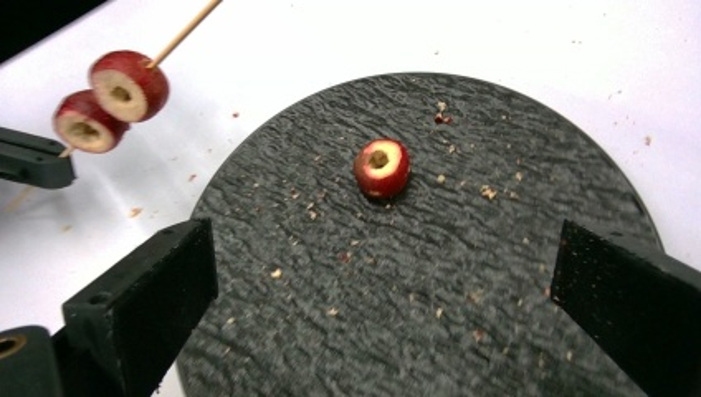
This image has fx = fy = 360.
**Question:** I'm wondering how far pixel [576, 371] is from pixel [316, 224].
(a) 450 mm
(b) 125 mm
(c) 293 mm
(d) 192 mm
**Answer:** b

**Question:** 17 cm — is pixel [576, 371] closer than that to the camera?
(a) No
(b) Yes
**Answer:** b

